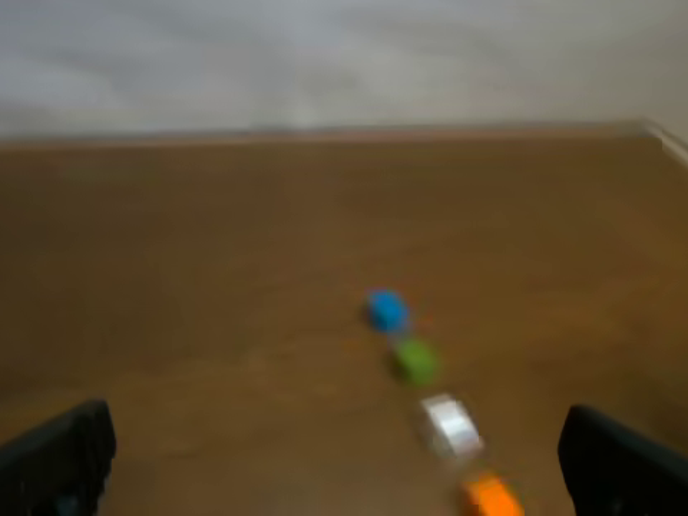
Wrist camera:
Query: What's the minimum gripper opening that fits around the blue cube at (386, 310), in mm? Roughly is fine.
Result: For the blue cube at (386, 310), the width is 40 mm.
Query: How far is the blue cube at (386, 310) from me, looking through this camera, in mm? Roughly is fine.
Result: The scene depth at the blue cube at (386, 310) is 434 mm.
